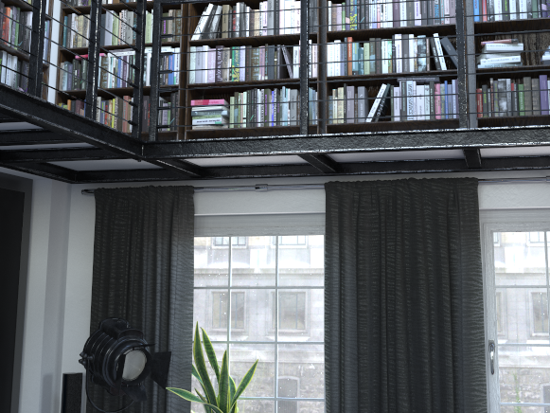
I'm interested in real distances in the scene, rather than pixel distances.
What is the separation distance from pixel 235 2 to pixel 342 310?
2.08m

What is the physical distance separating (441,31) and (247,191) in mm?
1594

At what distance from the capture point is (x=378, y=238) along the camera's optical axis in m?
5.10

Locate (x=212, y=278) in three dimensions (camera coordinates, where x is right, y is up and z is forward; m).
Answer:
(-0.40, -0.46, 5.60)

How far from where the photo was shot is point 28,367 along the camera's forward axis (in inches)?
214

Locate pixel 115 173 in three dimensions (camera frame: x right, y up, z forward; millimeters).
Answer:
(-1054, 221, 5636)

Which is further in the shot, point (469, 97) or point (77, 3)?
point (77, 3)

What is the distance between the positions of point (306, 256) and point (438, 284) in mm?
919

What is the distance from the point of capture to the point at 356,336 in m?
5.09

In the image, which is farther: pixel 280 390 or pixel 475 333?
pixel 280 390

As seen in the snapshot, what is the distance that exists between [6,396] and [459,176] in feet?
9.94

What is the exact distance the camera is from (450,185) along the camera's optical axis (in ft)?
16.4

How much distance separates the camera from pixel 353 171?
17.1 ft

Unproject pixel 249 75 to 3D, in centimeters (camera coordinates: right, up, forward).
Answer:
(-16, 82, 523)

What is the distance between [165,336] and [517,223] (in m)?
2.28

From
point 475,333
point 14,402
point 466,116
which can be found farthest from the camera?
point 14,402

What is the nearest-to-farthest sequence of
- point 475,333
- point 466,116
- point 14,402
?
1. point 466,116
2. point 475,333
3. point 14,402

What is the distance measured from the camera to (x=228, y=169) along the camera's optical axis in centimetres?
543

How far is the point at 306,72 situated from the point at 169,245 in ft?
5.29

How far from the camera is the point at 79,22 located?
560cm

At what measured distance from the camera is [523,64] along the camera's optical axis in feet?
16.5

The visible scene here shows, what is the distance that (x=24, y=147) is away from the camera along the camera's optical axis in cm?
475

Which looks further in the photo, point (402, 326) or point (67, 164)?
point (67, 164)
